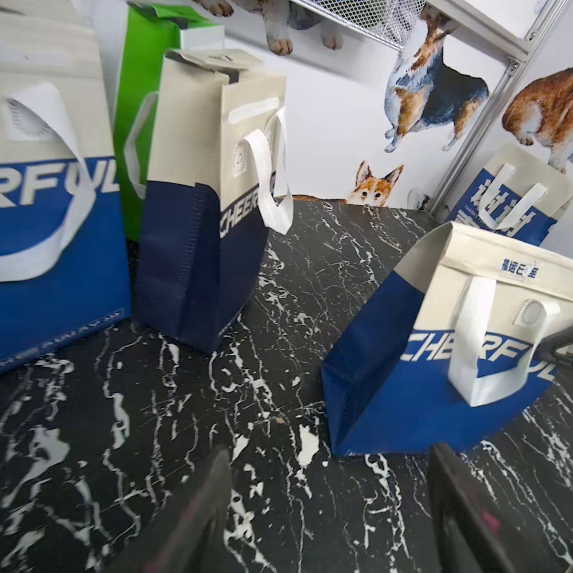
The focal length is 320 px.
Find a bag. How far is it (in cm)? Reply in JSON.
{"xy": [429, 373], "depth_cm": 29.1}
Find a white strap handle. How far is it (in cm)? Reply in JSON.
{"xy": [22, 265], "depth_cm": 23.9}
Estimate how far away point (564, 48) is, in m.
0.726
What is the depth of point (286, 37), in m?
0.531
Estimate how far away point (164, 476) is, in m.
0.283
